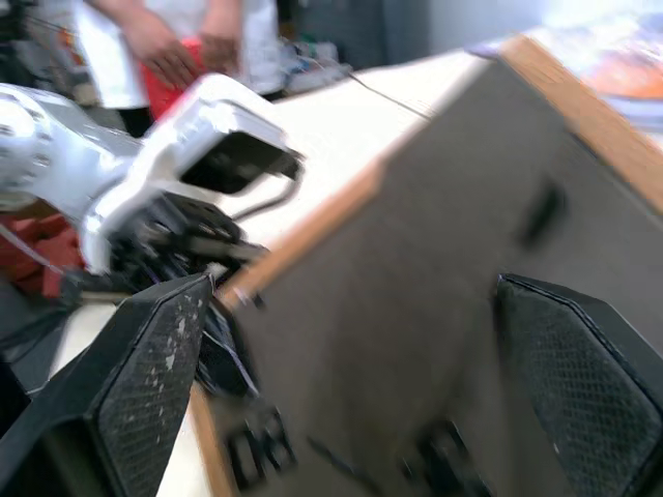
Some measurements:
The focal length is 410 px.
Please verify whether the lens is less than 10 cm from the surface at (247, 322).
no
Can you tell how far the surface at (384, 299) is from the camera? No need to be exact.
11 cm
I'm wondering how far the surface at (247, 322) is from the surface at (112, 159). No need to be exact.
15 cm
How far is the surface at (419, 250) located from the surface at (490, 276)? No need to be exact.
2 cm
So how far away from us is the surface at (490, 276) in this picture? No need to be exact.
10 cm
Which is farther from the spot the photo was taken from, the surface at (112, 159) or the surface at (307, 435)?
the surface at (112, 159)
how far away is the surface at (384, 299) from the surface at (307, 435)
No need to be exact.
5 cm
